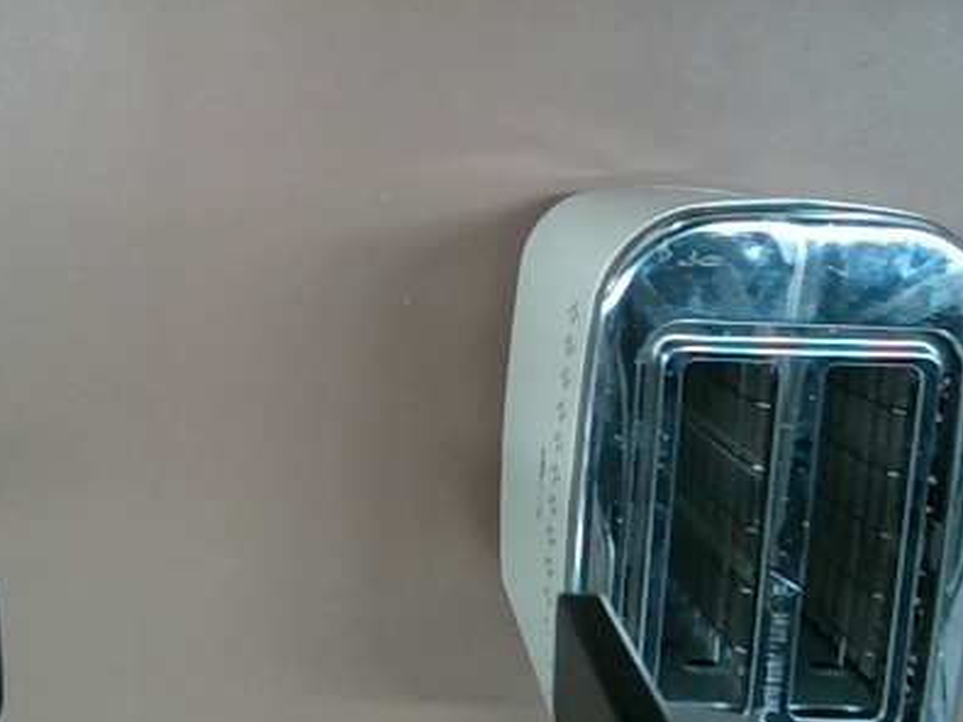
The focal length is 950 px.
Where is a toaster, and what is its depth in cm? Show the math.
Pixel: (749, 393)
Edges: (722, 715), (769, 200)
Apparent size = sqrt((769 - 722)^2 + (715 - 200)^2) = 517 px
Real size ≈ 19.8 cm
Depth = focal length * real size / apparent size = 950 * 19.8 / 517 = 36.4 cm
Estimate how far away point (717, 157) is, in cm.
51.1
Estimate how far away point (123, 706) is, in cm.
54.8
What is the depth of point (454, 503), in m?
0.534
